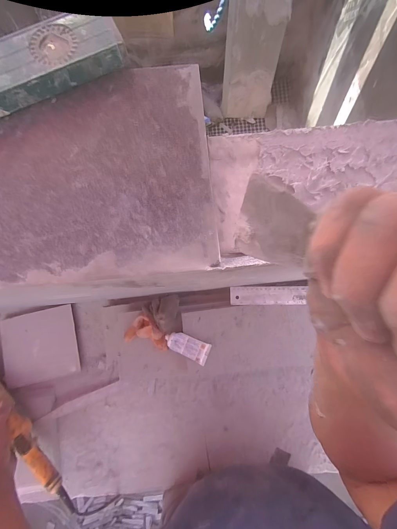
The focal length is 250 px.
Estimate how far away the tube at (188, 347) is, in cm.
52.3
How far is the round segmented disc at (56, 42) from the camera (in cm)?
23.9
